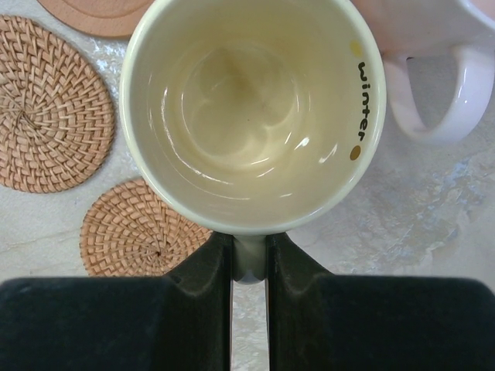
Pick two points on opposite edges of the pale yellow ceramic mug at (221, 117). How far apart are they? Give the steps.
True span ≈ 8.0 cm
Endpoints: (123, 117), (384, 117)
Span in the image = 384 − 123 = 261 px
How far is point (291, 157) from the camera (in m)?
0.15
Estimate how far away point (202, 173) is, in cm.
14.0
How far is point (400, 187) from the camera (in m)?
0.22
